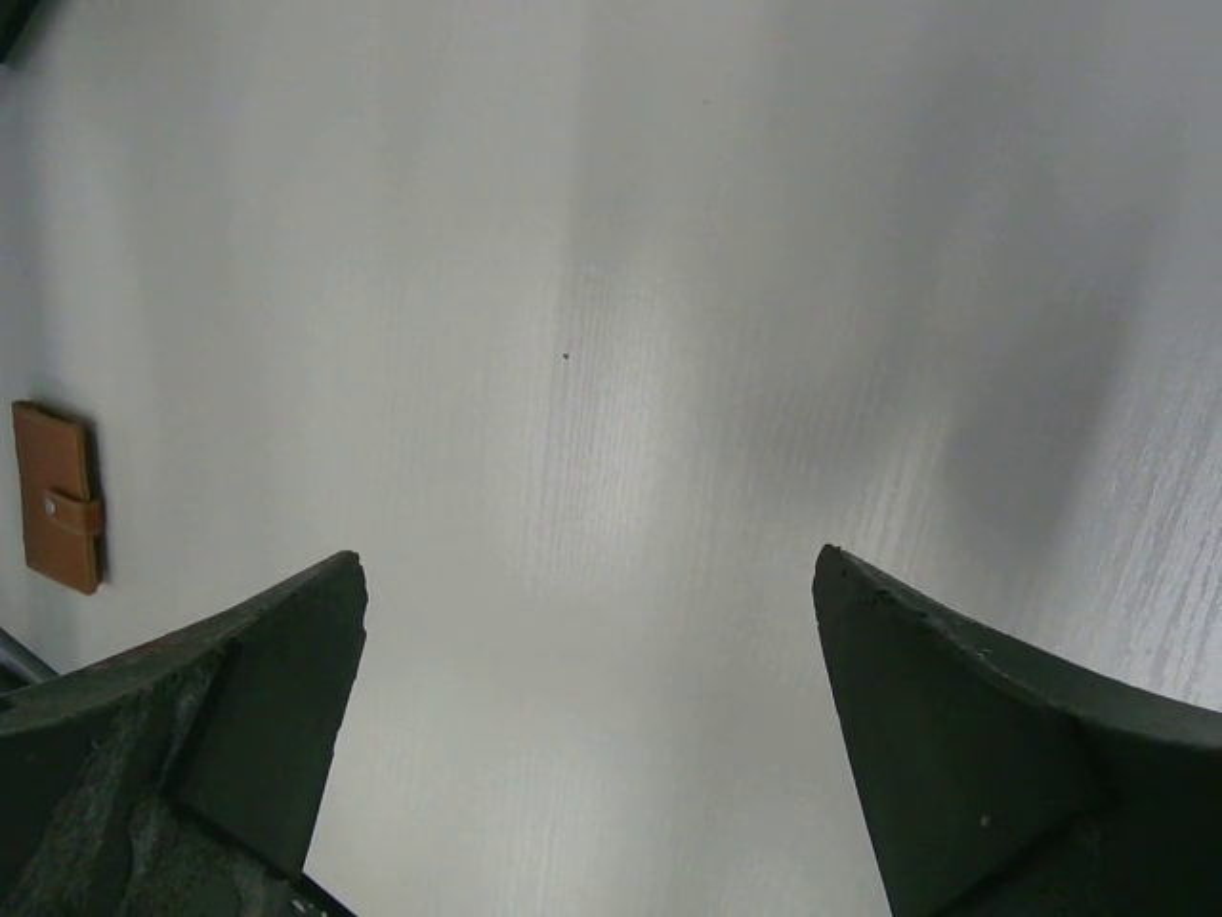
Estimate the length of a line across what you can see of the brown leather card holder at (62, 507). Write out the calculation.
Real span ~ 10.6 cm
Edge pixels: (52, 412), (68, 585)
Span in the image = sqrt((68 - 52)**2 + (585 - 412)**2) = 174 px
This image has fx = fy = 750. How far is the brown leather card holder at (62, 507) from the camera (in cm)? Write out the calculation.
Depth = focal length * real span / span in the image = 750 * 10.6 / 174 = 45.7 cm
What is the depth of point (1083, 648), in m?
0.18
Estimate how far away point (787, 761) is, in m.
0.23
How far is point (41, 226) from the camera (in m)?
0.42
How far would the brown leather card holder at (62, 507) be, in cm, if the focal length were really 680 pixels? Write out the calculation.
Depth = focal length * real span / span in the image = 680 * 10.6 / 174 = 41.4 cm
